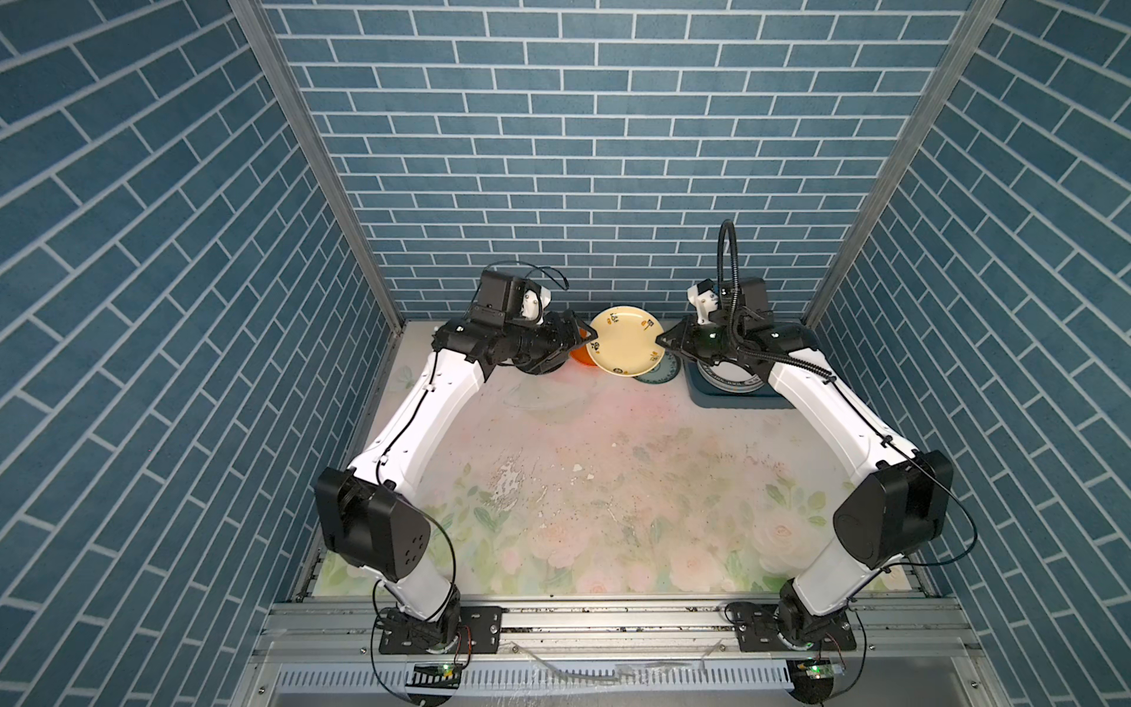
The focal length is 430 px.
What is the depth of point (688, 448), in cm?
98.9
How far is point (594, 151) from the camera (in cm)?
91.2
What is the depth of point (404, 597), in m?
0.56
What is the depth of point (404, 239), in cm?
108.7
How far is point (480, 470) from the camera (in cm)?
95.4
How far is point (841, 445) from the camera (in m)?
0.51
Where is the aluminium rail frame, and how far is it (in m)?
(939, 657), 0.732 m
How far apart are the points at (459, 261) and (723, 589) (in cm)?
95.9
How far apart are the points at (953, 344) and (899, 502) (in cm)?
51.4
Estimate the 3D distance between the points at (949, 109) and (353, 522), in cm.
118.2
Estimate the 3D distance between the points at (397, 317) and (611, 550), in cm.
88.0
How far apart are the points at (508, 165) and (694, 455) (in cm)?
76.2
